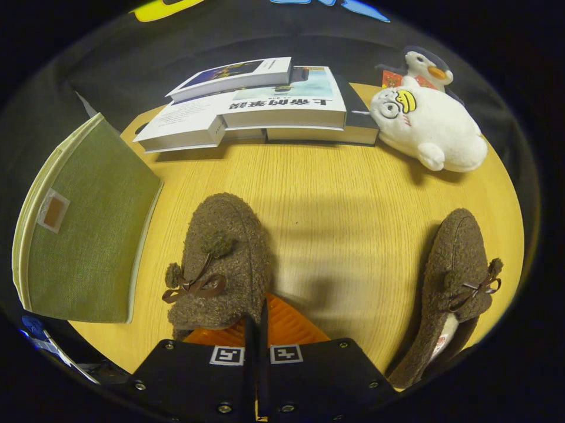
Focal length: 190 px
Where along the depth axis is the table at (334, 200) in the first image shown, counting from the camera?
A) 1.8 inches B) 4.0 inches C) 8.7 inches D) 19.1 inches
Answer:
C
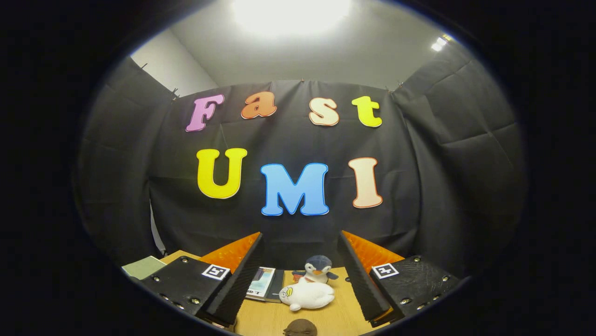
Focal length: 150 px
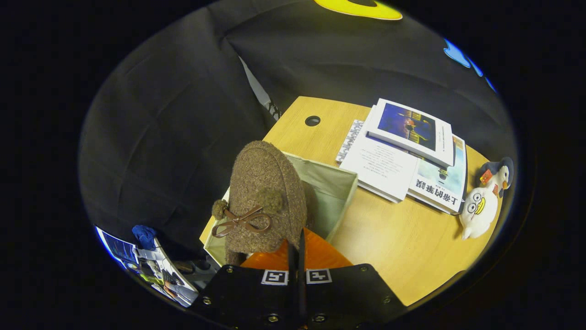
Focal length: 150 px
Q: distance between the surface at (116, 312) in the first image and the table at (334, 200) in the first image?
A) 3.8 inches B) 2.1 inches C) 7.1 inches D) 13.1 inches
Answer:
D
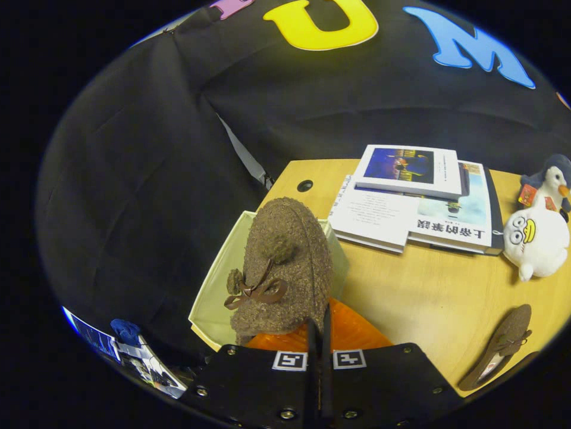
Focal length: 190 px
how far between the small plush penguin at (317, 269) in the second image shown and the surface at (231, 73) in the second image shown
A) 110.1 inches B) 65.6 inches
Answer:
A
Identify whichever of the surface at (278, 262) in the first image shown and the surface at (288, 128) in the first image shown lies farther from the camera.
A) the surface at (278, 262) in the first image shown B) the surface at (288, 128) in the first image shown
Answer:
B
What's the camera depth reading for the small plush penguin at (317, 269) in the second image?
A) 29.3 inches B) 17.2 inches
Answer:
B
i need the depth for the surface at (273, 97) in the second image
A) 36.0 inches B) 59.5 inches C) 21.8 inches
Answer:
A
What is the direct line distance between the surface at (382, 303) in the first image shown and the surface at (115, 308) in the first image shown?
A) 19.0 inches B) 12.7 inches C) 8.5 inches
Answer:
B
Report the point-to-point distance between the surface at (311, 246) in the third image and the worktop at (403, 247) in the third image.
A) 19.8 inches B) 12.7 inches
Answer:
B
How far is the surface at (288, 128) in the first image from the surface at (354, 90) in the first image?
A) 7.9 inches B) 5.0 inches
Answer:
A
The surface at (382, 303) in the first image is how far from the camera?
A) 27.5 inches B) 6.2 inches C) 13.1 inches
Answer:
B
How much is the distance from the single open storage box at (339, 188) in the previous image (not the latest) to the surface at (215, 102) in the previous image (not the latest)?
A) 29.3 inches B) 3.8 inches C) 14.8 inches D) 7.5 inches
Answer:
A
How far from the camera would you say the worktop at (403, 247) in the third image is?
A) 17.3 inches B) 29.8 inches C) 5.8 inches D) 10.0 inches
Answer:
D
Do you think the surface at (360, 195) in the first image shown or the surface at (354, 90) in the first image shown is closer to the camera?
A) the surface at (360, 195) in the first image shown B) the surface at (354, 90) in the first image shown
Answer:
A
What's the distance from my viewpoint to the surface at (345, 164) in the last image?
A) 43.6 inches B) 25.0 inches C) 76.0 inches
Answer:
B
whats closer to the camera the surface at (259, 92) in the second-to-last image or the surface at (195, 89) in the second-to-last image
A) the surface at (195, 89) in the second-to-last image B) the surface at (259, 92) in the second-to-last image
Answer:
A
